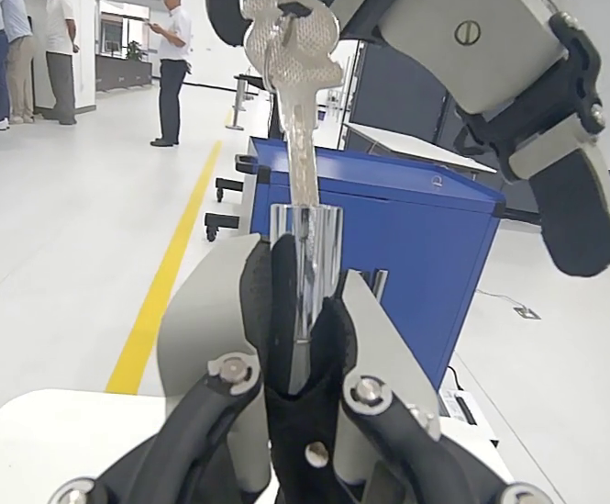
Input: Say how far the point at (589, 315) is from the silver key at (291, 61). Use feet. No need to be exact. Digits only.
Output: 10
Input: Kindly provide the distance between the point at (214, 218) and the point at (485, 227). Use feet. No need to be exact. Digits only.
Output: 6
Input: What's the z-distance of the point at (53, 281) from the camera, in feet? No need to be exact. Digits only.
Output: 6
Input: What distance is the point at (70, 239) from the camera at, in feet? No need to be exact. Digits only.
Output: 8
